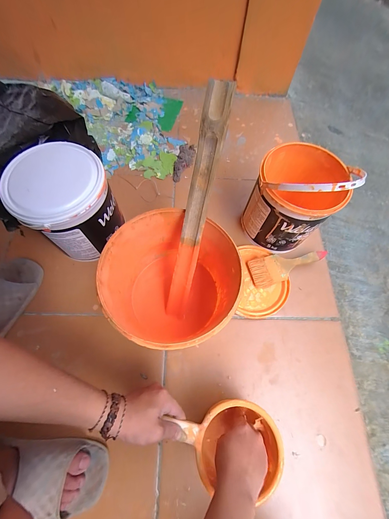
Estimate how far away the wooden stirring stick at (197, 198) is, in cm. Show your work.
Edges: (223, 81), (173, 315)
True span parallel to the image plane ≈ 40.3 cm
Span in the image = √((223 − 173)² + (315 − 81)²) = 239 px
Focal length ≈ 220 px
Depth = focal length × true span ÷ span in the image = 220 × 40.3 ÷ 239 = 37.1 cm
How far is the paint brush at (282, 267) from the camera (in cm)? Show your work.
Edges: (249, 275), (327, 253)
True span parallel to the image plane ≈ 19.5 cm
Span in the image = √((327 − 249)² + (275 − 253)²) = 81 px
Depth = focal length × true span ÷ span in the image = 220 × 19.5 ÷ 81 = 53.0 cm
